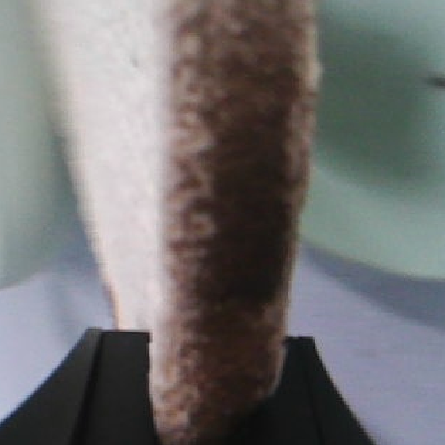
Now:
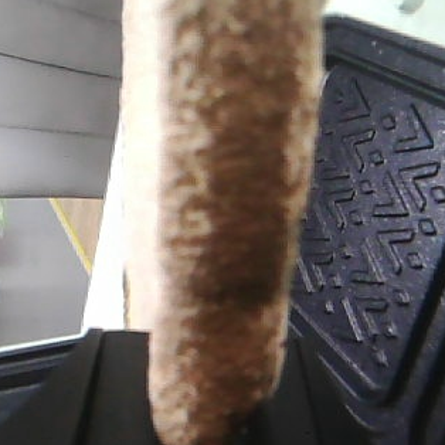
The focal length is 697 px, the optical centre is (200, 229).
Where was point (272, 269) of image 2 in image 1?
on the gripper
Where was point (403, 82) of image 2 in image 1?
out of view
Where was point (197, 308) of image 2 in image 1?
moved
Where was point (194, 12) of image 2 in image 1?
moved
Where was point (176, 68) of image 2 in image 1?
moved
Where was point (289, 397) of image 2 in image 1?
on the gripper
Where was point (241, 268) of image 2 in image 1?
moved
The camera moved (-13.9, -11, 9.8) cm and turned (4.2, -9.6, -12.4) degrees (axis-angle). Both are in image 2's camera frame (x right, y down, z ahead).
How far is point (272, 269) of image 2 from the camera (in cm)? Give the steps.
Match in image 1: it moves with the camera, so can't triangulate
Depth ≈ 7.9 cm
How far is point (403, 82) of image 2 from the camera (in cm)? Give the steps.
Match in image 1: out of view, so can't triangulate
Depth ≈ 23.4 cm
